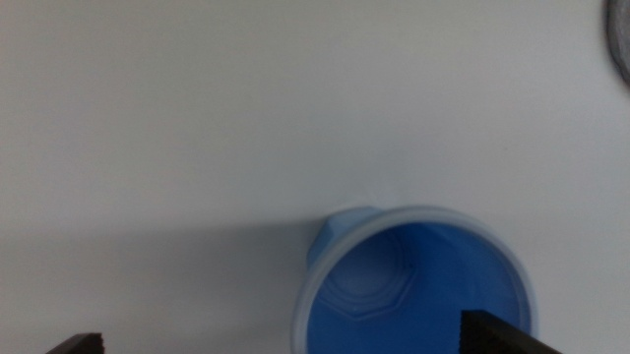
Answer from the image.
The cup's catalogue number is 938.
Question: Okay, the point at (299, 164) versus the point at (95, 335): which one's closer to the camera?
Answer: point at (95, 335)

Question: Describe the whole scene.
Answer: A blue cup with a pale rim stands on a plain, light grey surface, seen from above. Dark gripper tips show along the bottom edge, and part of a rounded grey object is visible at the upper right. The surface is otherwise bare, with a soft shadow to the left of the cup.

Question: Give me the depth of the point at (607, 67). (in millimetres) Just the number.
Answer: 188

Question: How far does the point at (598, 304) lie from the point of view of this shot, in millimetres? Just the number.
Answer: 206

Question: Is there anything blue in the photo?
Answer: Yes, there is.

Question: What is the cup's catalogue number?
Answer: The cup's catalogue number is 938.

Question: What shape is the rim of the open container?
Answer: Round

